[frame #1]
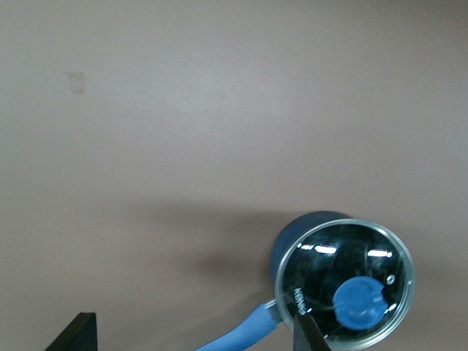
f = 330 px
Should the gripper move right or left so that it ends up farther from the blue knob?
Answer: left
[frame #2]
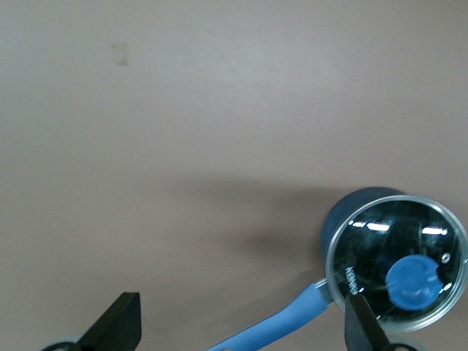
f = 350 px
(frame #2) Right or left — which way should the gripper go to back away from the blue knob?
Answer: left
